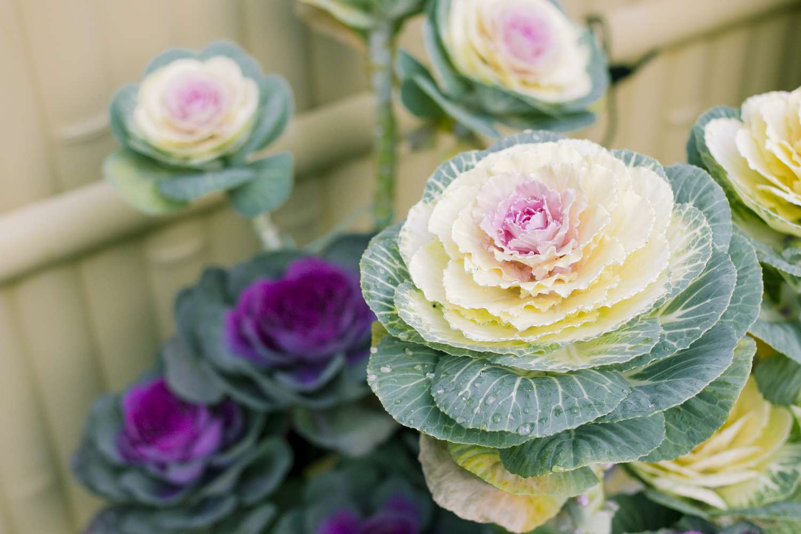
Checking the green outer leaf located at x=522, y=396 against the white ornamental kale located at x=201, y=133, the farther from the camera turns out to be the white ornamental kale.
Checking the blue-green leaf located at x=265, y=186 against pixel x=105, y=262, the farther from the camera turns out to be pixel x=105, y=262.
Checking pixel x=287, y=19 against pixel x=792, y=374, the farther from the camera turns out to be pixel x=287, y=19.
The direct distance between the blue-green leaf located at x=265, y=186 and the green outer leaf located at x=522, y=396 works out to 27.3 cm.
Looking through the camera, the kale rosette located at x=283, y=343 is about 71.6 cm away.
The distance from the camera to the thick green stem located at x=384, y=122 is 78.3 cm.
